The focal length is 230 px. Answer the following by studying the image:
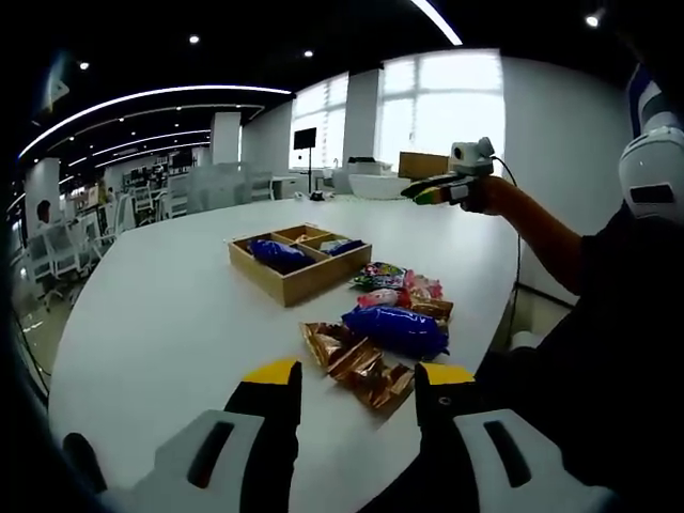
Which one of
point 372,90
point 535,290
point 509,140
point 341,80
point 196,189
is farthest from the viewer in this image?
point 341,80

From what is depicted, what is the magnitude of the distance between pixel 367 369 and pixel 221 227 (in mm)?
695

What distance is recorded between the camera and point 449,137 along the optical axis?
2.119m

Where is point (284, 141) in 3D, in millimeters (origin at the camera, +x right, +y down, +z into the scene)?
(-1514, -2553, 4212)

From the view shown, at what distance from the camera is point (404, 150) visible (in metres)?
2.582

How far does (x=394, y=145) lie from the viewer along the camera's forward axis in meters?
2.658

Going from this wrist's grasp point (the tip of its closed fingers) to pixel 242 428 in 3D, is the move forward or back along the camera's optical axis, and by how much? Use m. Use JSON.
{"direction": "back", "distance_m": 0.076}

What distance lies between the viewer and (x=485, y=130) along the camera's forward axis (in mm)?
1792

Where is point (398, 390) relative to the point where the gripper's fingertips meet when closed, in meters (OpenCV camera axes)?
(0.040, 0.064, 0.045)

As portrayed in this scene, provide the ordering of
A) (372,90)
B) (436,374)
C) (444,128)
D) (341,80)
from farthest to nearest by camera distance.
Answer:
(341,80) > (372,90) > (444,128) > (436,374)

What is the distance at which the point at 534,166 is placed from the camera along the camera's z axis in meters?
1.508

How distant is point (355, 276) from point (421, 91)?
9.391 feet

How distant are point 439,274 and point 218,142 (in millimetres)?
5768

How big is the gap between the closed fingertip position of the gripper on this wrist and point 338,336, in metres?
0.113

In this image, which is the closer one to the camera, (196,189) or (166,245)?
(166,245)

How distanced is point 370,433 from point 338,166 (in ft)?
11.973

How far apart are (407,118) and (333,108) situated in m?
1.501

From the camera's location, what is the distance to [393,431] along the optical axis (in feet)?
0.469

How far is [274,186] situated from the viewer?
10.707 feet

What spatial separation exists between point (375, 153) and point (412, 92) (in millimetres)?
1020

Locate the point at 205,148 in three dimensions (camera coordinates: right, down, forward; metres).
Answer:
(-4.184, -3.130, 4.689)

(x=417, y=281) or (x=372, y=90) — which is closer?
(x=417, y=281)

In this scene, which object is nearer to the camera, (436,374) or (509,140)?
(436,374)

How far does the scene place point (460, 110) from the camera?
1907 mm

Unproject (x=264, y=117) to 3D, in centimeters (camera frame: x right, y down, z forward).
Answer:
(-233.4, -368.5, 460.4)

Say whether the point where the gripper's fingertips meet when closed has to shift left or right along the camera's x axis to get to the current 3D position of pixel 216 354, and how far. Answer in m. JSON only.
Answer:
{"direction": "left", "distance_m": 0.151}

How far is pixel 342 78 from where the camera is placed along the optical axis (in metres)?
2.855
